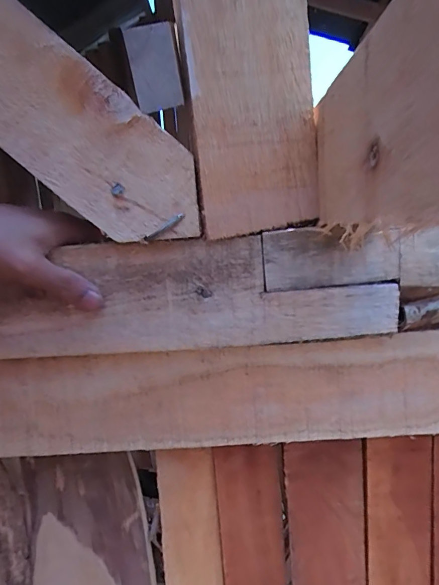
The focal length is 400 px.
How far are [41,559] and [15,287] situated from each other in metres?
0.267

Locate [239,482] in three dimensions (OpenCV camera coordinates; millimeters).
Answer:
(19, 175, 371)

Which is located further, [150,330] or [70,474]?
[70,474]

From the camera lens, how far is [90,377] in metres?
0.338

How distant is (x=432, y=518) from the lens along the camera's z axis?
14.40 inches

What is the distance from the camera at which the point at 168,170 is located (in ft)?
0.918

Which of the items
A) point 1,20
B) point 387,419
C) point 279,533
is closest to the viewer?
point 1,20

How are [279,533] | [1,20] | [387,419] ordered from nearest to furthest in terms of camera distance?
[1,20] < [387,419] < [279,533]

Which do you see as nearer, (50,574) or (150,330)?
(150,330)

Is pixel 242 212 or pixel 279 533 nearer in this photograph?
pixel 242 212

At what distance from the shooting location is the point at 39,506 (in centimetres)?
37.7

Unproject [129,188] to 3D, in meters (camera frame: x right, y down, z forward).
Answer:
(-0.064, -0.074, 0.285)

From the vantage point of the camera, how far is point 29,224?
0.282 metres

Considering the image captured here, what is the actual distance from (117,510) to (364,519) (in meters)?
0.229

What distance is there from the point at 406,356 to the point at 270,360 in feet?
0.362

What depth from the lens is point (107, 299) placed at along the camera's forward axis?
0.305m

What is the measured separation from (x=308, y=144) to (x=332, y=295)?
0.367ft

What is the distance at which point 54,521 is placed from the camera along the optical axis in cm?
37.8

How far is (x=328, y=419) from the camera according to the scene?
334 mm

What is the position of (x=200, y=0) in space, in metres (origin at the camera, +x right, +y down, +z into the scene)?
(-0.013, -0.194, 0.267)

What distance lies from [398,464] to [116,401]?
0.831 feet

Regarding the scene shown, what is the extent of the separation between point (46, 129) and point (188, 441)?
267mm

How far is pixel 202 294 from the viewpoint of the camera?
30.5 centimetres
